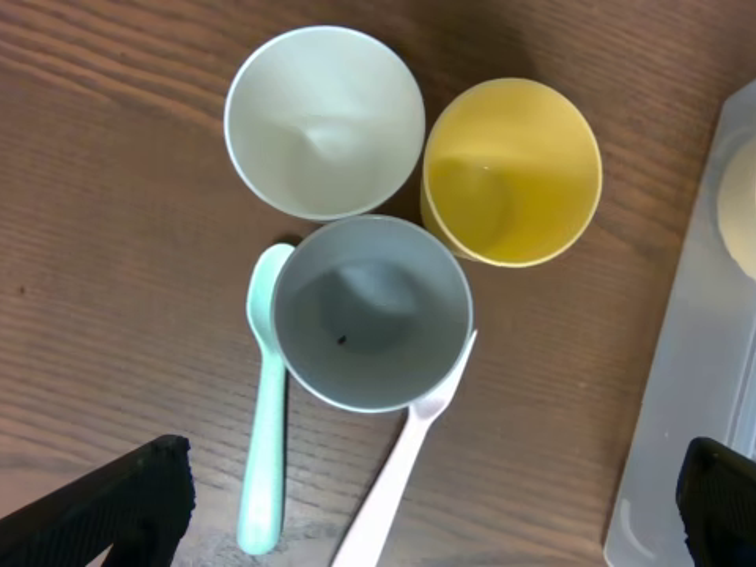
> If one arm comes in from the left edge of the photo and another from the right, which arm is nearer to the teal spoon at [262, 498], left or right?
Left
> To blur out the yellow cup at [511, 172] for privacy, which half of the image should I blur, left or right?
Right
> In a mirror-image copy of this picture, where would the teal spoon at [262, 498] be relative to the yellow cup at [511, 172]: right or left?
Right
